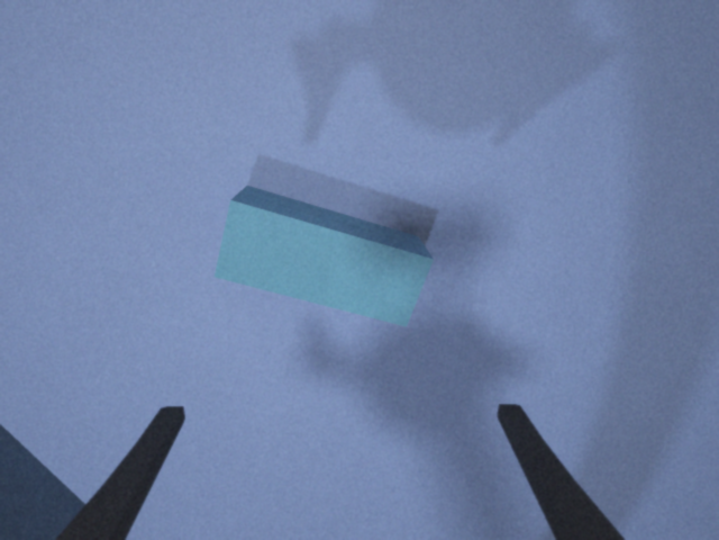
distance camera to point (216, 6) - 212 millimeters
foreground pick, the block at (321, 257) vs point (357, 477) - The block at (321, 257)
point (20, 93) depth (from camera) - 222 millimeters
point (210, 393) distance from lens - 298 millimeters
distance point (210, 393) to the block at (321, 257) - 151 millimeters
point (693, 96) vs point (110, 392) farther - Point (110, 392)
